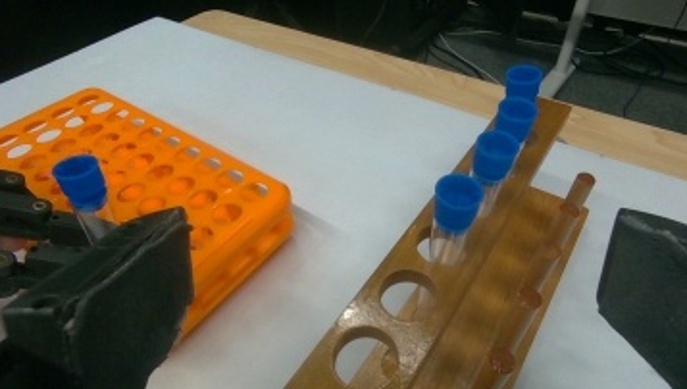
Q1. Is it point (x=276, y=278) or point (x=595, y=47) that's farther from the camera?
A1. point (x=595, y=47)

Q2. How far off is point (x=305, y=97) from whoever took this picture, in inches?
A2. about 16.9 in

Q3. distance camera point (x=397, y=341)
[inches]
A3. about 5.8 in

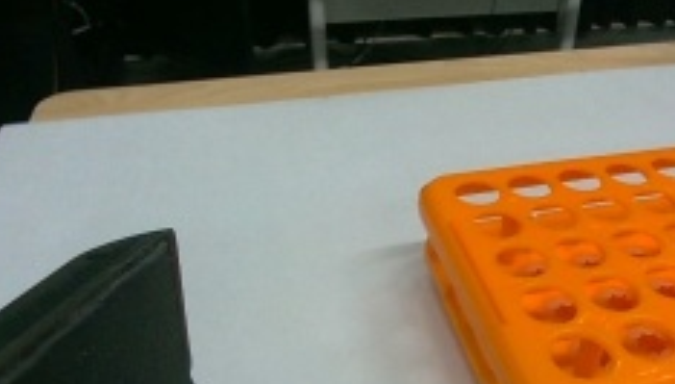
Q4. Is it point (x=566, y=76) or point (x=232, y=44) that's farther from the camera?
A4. point (x=232, y=44)

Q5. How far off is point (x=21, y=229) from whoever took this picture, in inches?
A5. about 12.9 in

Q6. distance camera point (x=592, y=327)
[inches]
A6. about 7.1 in

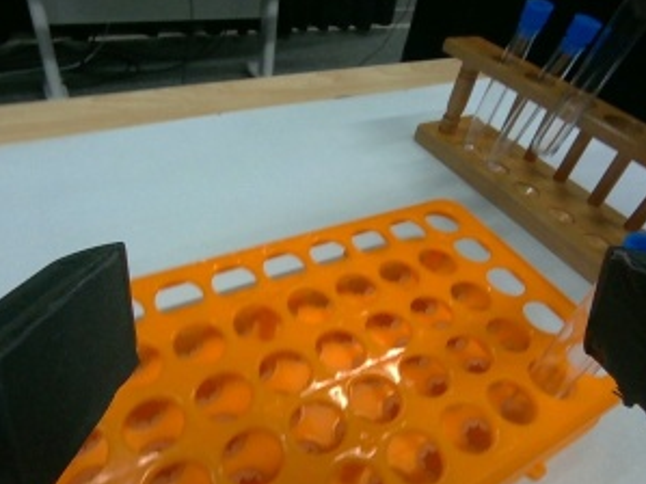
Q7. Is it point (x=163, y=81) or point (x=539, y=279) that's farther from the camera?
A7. point (x=163, y=81)

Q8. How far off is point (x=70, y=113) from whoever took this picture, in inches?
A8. about 15.4 in

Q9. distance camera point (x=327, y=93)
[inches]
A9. about 19.3 in

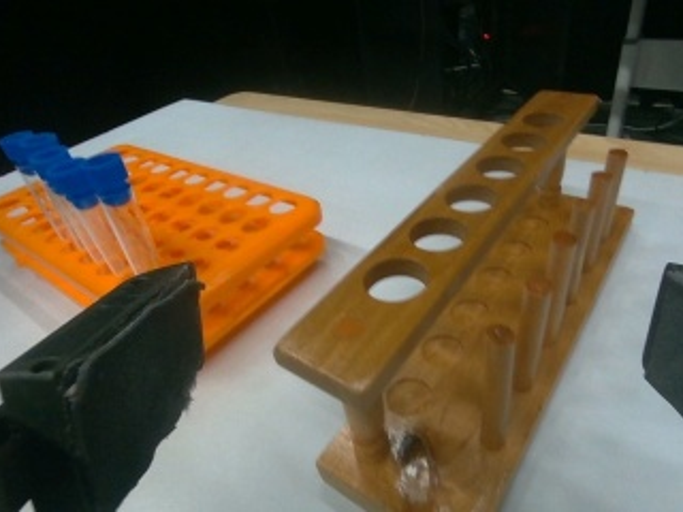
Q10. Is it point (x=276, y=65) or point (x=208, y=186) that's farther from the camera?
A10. point (x=276, y=65)

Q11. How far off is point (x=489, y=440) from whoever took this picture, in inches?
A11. about 6.8 in

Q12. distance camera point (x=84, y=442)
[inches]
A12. about 2.4 in

